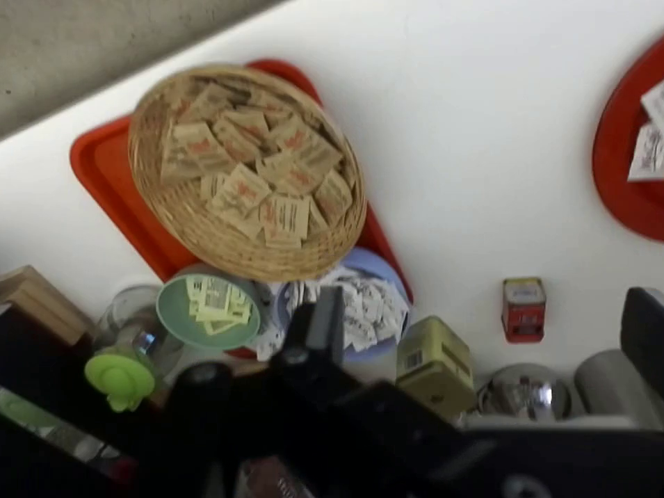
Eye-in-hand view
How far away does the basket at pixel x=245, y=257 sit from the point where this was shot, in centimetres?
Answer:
About 54.1 cm.
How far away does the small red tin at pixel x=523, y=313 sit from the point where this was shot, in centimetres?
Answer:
About 59.0 cm.
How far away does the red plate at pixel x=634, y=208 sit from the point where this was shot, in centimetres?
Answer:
About 54.2 cm.
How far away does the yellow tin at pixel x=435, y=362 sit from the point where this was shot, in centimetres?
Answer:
About 59.3 cm.
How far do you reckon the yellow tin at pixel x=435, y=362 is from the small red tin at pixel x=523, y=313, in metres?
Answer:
About 0.117 m.
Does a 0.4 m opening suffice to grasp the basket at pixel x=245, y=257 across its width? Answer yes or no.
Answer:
Yes.
